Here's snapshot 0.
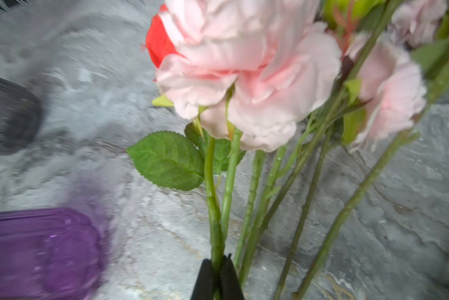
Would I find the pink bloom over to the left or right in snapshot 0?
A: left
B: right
B: right
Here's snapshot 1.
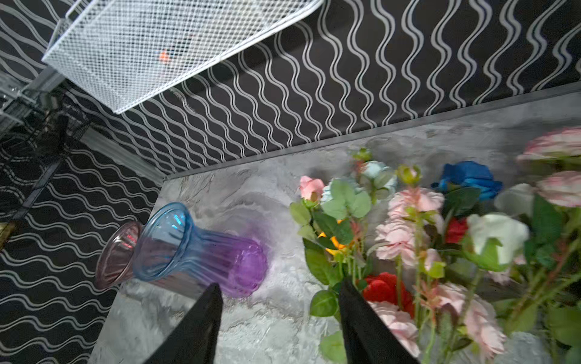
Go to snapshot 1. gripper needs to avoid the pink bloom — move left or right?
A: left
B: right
A: left
